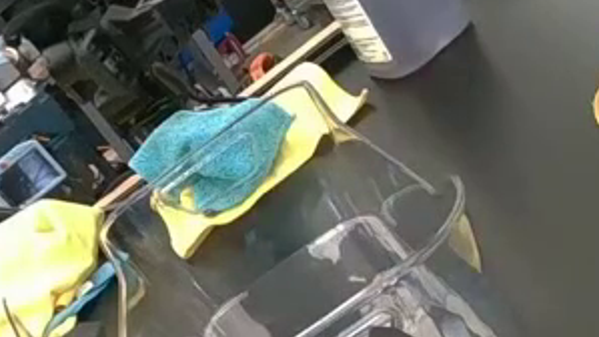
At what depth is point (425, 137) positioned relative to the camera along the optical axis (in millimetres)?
526

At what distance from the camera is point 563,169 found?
401 mm

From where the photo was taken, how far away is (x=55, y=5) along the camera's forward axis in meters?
0.60

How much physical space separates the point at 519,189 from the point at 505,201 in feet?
0.04

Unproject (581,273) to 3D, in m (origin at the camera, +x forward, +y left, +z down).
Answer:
(0.327, -0.129, 0.050)

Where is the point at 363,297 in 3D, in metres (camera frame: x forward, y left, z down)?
(0.212, -0.020, 0.042)

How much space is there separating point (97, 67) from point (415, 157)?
278mm

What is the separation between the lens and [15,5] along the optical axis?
0.60 meters

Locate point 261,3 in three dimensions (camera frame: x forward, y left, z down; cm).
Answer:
(483.6, 30.0, -118.1)

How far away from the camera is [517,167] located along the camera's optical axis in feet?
1.40

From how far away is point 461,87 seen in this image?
0.56 metres

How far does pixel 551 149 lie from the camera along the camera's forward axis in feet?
1.39

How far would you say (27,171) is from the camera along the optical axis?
2782 millimetres

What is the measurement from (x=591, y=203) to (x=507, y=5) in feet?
1.08

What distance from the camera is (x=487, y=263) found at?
36.7 cm
